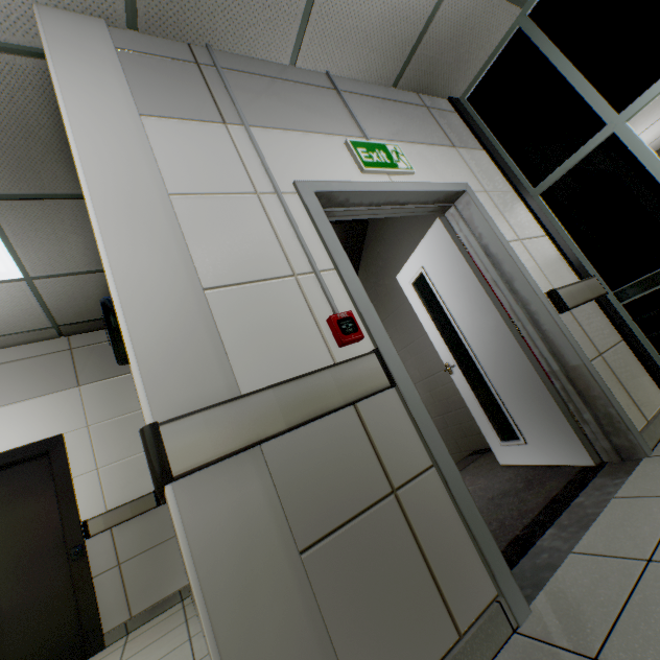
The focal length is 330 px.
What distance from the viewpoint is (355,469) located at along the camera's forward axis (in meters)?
1.27

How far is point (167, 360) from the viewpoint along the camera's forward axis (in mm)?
1137

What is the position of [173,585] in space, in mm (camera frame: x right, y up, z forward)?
(-1659, -2713, 3559)

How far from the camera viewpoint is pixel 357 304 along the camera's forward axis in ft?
5.25

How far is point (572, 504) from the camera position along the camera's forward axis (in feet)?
6.13

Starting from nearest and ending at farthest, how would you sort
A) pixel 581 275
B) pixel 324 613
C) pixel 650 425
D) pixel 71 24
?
pixel 324 613 < pixel 71 24 < pixel 650 425 < pixel 581 275

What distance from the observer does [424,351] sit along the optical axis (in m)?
4.36

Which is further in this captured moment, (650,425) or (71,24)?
(650,425)

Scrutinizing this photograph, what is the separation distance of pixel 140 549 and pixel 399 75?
17.3 feet

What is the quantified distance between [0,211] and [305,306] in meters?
2.58

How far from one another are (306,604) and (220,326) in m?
0.95

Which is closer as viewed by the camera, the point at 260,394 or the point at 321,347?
the point at 260,394

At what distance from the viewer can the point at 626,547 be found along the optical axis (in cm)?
137

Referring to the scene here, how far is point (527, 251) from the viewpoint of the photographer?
8.47 ft

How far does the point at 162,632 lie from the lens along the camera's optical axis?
9.43 ft

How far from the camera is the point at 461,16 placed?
8.43 ft

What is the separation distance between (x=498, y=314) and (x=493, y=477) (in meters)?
1.42

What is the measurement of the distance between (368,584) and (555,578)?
2.86ft

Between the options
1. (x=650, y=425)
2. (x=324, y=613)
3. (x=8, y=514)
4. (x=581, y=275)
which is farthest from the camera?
(x=8, y=514)

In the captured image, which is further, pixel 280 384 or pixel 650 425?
pixel 650 425

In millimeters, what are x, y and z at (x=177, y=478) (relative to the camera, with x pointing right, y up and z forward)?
(-449, -436, 981)

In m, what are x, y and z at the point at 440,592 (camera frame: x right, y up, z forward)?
(0.39, -0.93, 1.19)

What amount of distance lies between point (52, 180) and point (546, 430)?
4006mm
